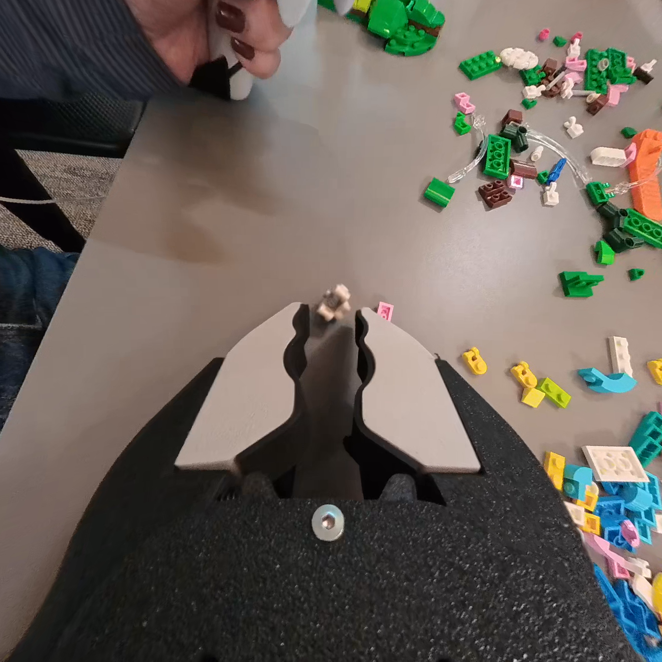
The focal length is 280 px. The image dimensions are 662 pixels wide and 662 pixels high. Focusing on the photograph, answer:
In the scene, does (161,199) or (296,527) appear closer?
(296,527)

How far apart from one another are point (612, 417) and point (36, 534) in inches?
11.08

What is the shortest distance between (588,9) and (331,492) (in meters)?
0.45

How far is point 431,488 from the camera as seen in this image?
0.06 m

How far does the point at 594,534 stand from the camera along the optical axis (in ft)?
0.43

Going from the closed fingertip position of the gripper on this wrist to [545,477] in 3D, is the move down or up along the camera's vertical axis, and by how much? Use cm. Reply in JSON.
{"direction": "down", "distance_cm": 4.2}

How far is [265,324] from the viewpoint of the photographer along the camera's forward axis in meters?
0.11

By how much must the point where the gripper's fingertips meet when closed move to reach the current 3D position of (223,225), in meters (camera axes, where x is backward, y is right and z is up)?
(-0.016, -0.062, 0.050)

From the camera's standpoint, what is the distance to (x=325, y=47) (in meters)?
0.20

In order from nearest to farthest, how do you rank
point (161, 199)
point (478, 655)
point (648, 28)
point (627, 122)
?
point (478, 655) → point (161, 199) → point (627, 122) → point (648, 28)

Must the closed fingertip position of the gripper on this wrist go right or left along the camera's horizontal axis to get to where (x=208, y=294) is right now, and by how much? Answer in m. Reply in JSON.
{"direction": "left", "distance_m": 0.066}

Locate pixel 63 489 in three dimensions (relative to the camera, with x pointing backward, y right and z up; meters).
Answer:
(-0.118, -0.114, -0.067)

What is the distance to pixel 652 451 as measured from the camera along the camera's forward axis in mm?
146

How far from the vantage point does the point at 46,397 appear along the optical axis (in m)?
0.13

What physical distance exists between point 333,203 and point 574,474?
19.2 cm

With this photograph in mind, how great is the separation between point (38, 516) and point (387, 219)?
8.69 inches

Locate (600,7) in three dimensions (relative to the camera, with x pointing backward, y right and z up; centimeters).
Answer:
(-25.6, 24.8, 29.8)

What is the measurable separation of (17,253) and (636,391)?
1.707 feet

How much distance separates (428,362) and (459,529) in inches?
2.00

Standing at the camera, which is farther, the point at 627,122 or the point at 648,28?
the point at 648,28

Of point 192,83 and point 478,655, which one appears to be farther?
point 192,83

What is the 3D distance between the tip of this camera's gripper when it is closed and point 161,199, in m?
0.12

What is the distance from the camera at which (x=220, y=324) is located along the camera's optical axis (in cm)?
14.4

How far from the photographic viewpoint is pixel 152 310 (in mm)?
142

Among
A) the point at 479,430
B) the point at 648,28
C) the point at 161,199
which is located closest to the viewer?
the point at 479,430

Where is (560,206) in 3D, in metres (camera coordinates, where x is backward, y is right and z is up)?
(-0.189, 0.156, 0.085)

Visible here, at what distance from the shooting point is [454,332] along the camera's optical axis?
157 mm
